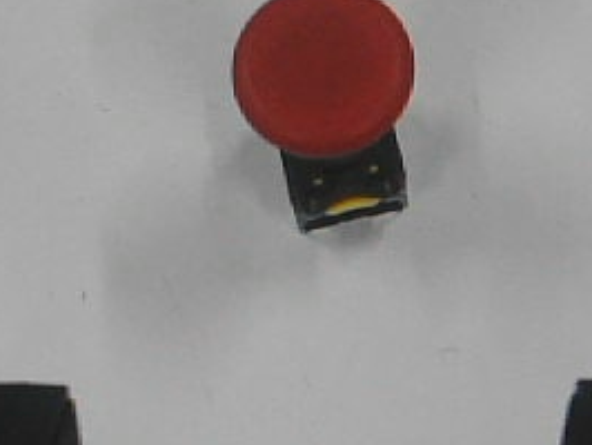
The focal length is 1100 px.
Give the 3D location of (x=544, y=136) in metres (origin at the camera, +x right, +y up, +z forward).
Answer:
(0.068, 0.024, 0.301)

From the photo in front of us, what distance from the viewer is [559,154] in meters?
0.299

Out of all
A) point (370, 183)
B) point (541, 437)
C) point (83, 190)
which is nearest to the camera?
point (370, 183)

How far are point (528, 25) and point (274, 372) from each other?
120mm

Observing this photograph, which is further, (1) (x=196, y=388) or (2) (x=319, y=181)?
(1) (x=196, y=388)

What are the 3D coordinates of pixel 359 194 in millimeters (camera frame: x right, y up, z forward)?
(15, 7, 263)

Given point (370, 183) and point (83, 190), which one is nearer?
point (370, 183)

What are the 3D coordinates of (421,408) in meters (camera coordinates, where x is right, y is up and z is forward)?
(0.032, -0.048, 0.286)

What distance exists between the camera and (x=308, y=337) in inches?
11.50

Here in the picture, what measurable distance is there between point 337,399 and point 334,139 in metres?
0.090

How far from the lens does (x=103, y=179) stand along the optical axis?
30.5 centimetres

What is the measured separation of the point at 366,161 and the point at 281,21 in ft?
0.158

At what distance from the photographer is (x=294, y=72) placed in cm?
22.6

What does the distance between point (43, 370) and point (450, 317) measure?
0.355 feet

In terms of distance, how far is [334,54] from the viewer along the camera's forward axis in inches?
8.89

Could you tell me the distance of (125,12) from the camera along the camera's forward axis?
31.6cm

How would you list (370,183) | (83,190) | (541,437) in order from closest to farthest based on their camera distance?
(370,183)
(541,437)
(83,190)

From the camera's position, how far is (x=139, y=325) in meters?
0.296

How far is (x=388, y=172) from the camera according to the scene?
0.263 metres

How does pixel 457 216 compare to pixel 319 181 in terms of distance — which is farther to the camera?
pixel 457 216

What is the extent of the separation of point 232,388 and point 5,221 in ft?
0.255

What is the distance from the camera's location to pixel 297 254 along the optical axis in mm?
297

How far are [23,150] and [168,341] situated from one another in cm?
6.8
